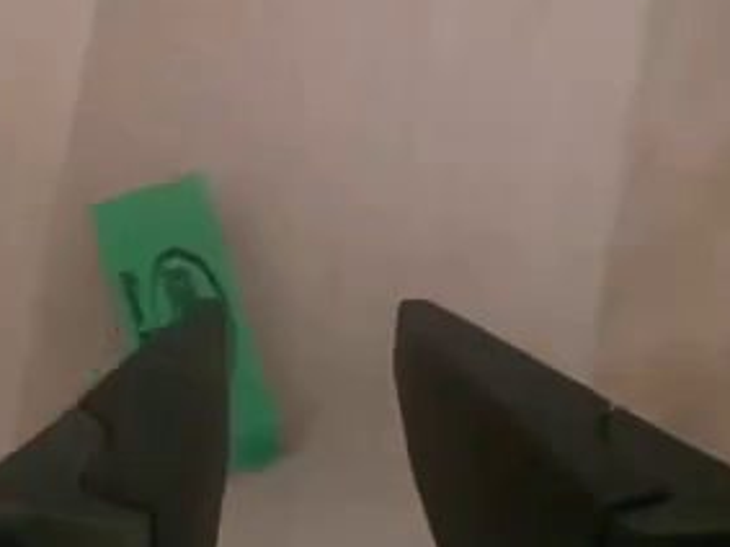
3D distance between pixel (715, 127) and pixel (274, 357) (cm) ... 8.5
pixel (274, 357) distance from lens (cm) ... 14.0
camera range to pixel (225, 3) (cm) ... 13.6
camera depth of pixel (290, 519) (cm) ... 14.2
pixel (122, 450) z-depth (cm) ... 6.5
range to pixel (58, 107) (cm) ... 13.1
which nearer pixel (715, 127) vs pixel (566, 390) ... pixel (566, 390)
